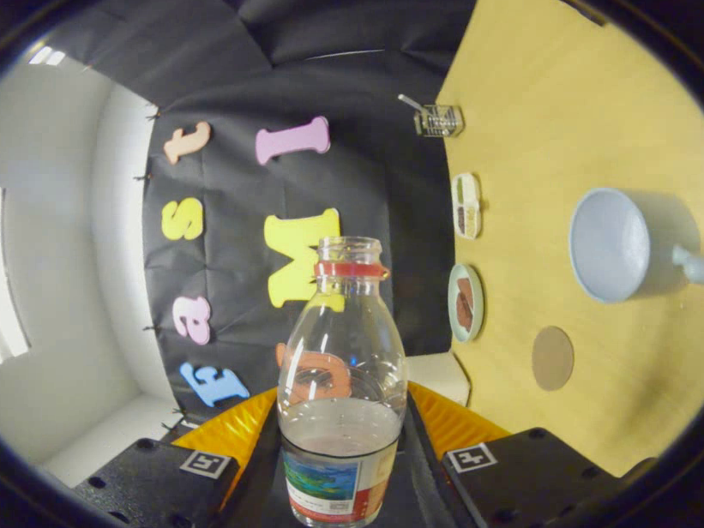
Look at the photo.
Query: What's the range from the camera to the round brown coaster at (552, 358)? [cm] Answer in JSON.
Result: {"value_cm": 25.6}
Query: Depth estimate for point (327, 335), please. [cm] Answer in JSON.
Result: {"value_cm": 10.3}
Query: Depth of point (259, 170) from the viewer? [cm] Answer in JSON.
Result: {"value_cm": 92.0}
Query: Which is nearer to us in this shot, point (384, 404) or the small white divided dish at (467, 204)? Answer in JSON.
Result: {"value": "point (384, 404)"}
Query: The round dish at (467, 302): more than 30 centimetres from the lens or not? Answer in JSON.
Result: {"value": true}
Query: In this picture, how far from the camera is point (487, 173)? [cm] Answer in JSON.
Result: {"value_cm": 48.3}
